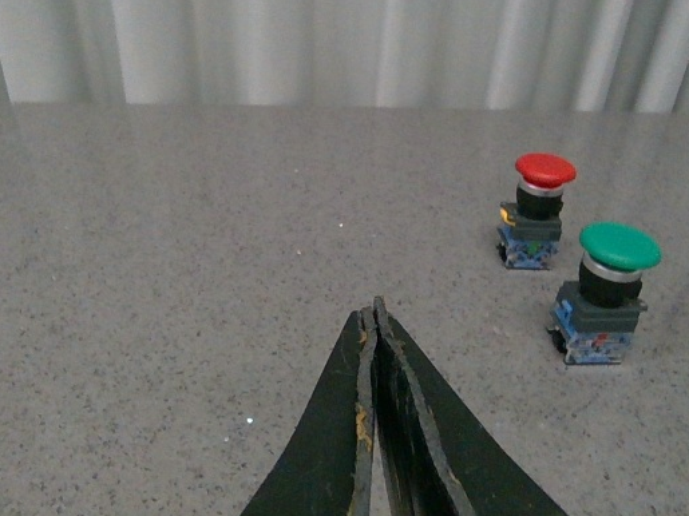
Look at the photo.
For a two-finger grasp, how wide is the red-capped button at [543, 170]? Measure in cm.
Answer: About 3.6 cm across.
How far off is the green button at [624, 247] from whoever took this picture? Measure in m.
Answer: Close to 0.265 m.
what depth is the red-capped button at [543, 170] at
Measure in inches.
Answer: About 13.4 in from the camera.
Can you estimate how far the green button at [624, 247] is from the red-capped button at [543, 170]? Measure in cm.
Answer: Approximately 8.8 cm.
